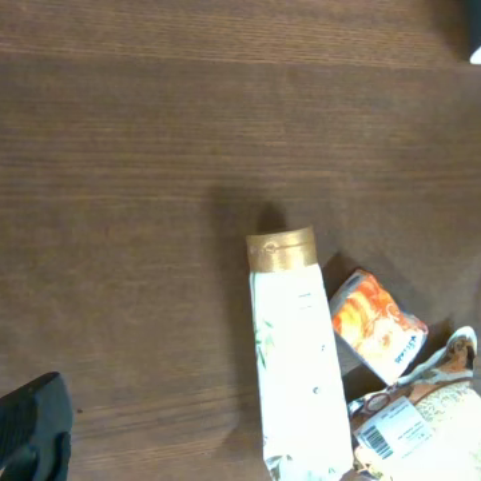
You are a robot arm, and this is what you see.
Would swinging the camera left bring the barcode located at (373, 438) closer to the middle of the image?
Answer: no
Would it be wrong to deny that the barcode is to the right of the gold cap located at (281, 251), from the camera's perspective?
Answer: yes
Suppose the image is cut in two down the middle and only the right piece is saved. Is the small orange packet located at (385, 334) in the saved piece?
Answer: yes
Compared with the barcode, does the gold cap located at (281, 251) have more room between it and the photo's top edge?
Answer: no
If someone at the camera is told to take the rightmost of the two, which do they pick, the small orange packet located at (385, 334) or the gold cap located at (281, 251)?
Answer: the small orange packet
